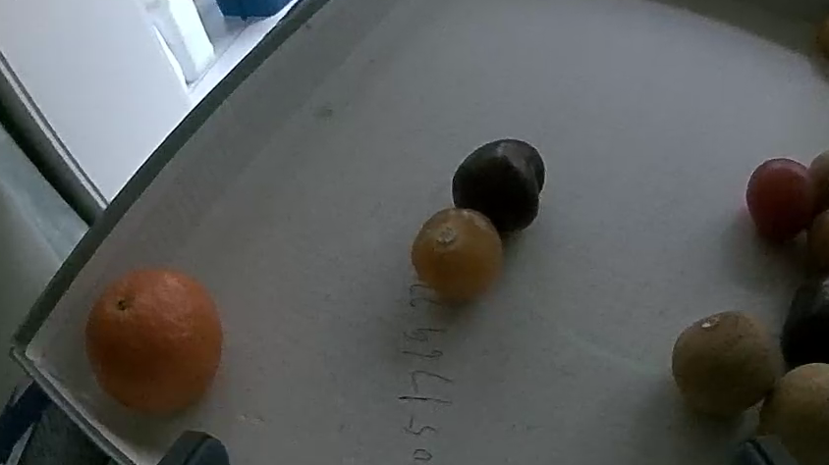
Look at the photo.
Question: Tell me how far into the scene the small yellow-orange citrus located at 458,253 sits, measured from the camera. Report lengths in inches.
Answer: approximately 5.9 in

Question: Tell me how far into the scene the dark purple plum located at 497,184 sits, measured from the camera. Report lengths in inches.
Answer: approximately 6.3 in

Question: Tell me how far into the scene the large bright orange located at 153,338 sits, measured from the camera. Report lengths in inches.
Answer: approximately 5.1 in

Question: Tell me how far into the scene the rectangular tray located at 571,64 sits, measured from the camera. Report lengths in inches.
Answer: approximately 8.6 in

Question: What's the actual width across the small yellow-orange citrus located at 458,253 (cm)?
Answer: approximately 2.3 cm

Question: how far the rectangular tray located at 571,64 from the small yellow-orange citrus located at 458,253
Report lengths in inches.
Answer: approximately 4.3 in

